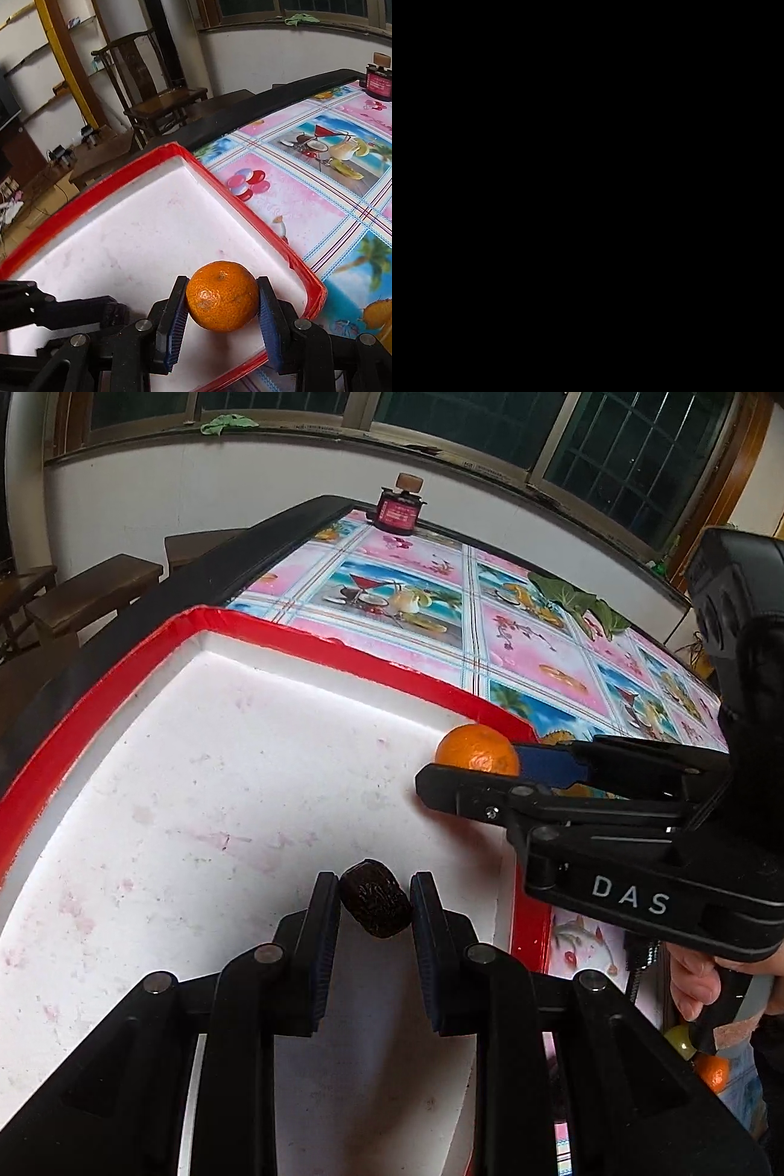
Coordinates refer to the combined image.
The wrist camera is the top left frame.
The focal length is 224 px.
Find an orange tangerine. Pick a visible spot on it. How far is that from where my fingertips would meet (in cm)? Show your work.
Where the fingertips would meet: at (223, 287), depth ≈ 12.9 cm
Orange tangerine: at (221, 295), depth ≈ 9.8 cm
Ahead = object depth − fingertip depth = 9.8 − 12.9 = -3.1 cm
Right of the fingertips ≈ -0.1 cm
Down from the fingertips ≈ -0.5 cm
Straight-line distance = √(ahead² + right² + down²) = √((-3.1)² + (-0.1)² + (-0.5)²) = 3.1 cm
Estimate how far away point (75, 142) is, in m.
1.449
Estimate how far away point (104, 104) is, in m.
1.459
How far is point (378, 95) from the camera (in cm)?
27.5
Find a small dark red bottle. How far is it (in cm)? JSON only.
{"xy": [379, 79], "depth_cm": 25.1}
